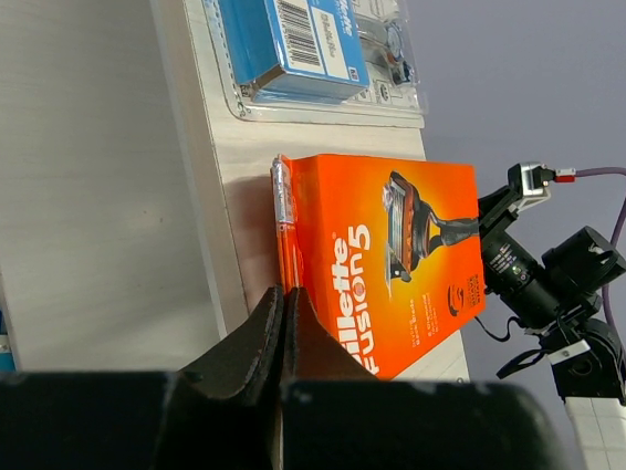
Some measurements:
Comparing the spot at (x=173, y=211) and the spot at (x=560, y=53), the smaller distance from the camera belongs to the spot at (x=173, y=211).
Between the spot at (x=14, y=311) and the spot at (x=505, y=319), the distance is 754 mm.
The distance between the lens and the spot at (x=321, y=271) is 159 mm.
